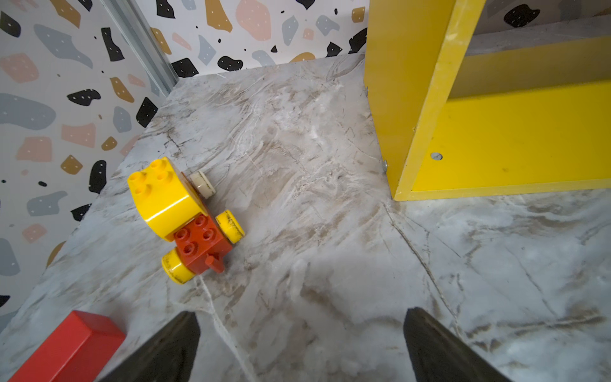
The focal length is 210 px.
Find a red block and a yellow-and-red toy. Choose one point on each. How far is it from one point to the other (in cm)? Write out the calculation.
Red block: pixel (202, 244), depth ≈ 16.2 cm
Yellow-and-red toy: pixel (168, 195), depth ≈ 14.8 cm
Offset in the image plane ≈ 3.8 cm
Depth offset = 16.2 - 14.8 = 1.4 cm
Straight-line distance = sqrt(offset in the image plane^2 + depth offset^2) = sqrt(3.8^2 + 1.4^2) = 4.0 cm
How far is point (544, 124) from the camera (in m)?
0.20
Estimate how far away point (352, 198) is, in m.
0.20
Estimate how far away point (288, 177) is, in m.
0.23
